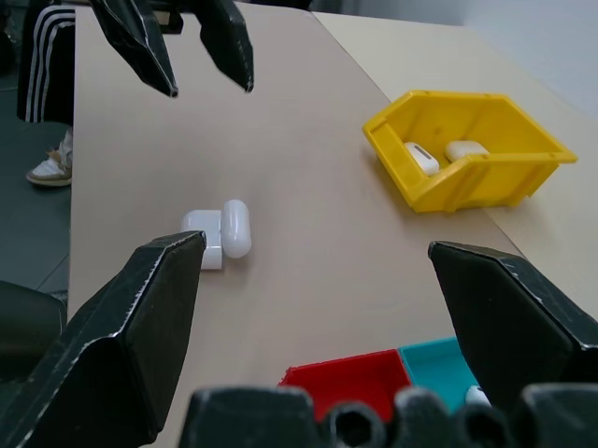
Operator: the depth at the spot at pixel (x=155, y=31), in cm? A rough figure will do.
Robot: approximately 16 centimetres
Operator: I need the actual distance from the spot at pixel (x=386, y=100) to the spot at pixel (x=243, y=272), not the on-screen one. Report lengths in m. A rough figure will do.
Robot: approximately 0.34 metres
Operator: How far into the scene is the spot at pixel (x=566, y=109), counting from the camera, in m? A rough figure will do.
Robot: approximately 0.61 metres
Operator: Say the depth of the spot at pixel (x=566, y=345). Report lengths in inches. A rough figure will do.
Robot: approximately 2 inches
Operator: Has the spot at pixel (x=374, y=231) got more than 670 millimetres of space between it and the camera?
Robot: no
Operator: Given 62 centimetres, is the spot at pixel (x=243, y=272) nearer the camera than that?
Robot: yes
